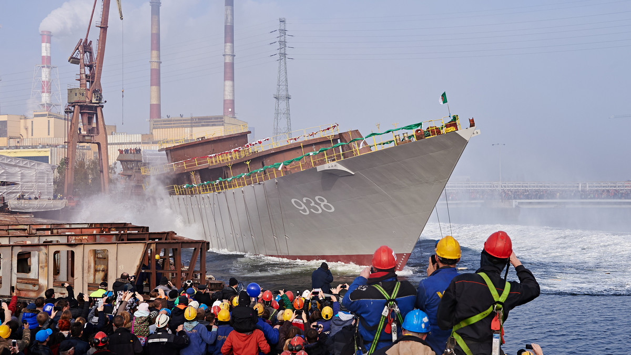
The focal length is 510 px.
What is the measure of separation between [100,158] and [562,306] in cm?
4870

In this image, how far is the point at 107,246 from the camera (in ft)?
39.9

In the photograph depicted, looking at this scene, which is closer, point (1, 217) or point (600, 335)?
point (600, 335)

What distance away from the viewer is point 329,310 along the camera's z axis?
274 inches

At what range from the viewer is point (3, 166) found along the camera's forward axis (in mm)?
55562

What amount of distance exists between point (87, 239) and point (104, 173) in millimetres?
42284

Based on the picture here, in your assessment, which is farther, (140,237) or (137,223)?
(137,223)

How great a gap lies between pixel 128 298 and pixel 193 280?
20.9 ft

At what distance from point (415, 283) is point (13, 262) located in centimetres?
1293

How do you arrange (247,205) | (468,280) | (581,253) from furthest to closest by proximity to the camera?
(581,253), (247,205), (468,280)

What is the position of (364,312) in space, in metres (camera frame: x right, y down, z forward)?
(0.45, 1.24, 4.71)

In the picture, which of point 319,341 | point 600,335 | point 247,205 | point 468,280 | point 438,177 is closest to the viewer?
point 468,280

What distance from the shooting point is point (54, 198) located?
208 ft

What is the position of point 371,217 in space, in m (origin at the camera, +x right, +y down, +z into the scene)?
(2.26, 1.63, 20.75)

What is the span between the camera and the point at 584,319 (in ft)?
48.3

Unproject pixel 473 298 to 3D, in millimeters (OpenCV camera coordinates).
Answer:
(1235, 943, 4012)

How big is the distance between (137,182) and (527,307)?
129ft

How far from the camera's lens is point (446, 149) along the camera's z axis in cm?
1859

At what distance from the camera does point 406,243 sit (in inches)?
810

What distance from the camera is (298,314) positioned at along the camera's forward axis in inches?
291

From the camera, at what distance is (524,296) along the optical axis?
4086 millimetres

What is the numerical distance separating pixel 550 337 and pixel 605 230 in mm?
52898

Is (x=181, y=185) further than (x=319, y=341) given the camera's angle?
Yes
